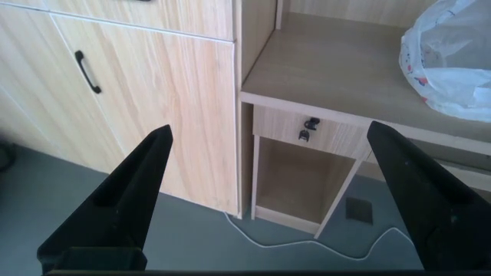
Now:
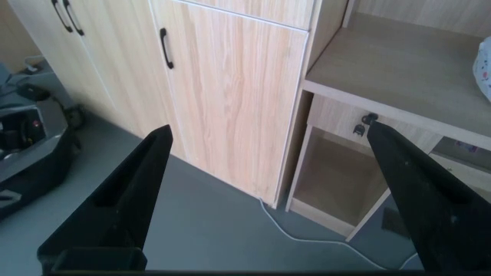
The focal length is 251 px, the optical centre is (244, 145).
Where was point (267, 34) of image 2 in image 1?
[192, 48]
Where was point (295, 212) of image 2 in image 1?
[261, 218]
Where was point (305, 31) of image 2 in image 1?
[230, 42]
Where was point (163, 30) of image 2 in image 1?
[79, 53]
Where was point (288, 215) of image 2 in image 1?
[254, 222]
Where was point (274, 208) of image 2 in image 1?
[239, 218]
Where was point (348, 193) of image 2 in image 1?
[309, 191]
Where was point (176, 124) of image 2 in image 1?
[119, 149]
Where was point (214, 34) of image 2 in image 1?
[136, 53]
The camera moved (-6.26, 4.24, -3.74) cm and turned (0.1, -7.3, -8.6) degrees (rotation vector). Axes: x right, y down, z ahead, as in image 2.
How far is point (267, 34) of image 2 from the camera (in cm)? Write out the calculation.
Match in image 1: (192, 48)
Lens distortion: small
Corrected for the turn = (192, 48) rotated by (-0.1, 7.3, 8.6) degrees = (239, 46)
Disparity in x = 239 - 267 = -28 px
Pixels from centre = 239 - 244 = -5 px
Depth = (focal length · move right - pixels from centre · move ahead) / disparity = (251 · (-6.26) - (-5) · (-3.74)) / (-28) = (-1571.26 - 18.7) / (-28) = -1589.96 / (-28) = 56.8 cm
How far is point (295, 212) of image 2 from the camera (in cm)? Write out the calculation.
Match in image 1: (261, 218)
Lens distortion: small
Corrected for the turn = (261, 218) rotated by (-0.1, 7.3, 8.6) degrees = (282, 224)
Disparity in x = 282 - 295 = -13 px
Pixels from centre = 282 - 244 = 38 px
Depth = (focal length · move right - pixels from centre · move ahead) / disparity = (251 · (-6.26) - 38 · (-3.74)) / (-13) = (-1571.26 - (-142.12)) / (-13) = -1429.14 / (-13) = 109.9 cm
